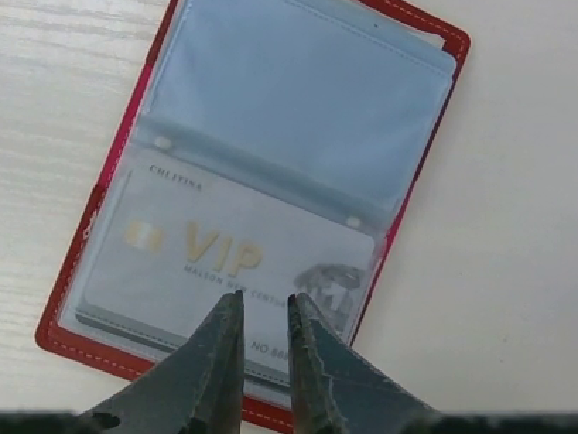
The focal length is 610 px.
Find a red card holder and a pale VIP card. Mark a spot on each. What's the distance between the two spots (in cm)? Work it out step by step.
Red card holder: at (72, 345), depth ~ 20.1 cm
Pale VIP card: at (197, 239), depth ~ 20.2 cm
Difference across the image ~ 5.4 cm
Depth difference = 20.2 - 20.1 = 0.1 cm
Total distance = sqrt(difference across the image**2 + depth difference**2) = sqrt(5.4**2 + 0.1**2) = 5.4 cm
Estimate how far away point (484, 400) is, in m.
0.231
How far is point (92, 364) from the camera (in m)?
0.202
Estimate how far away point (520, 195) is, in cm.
23.0
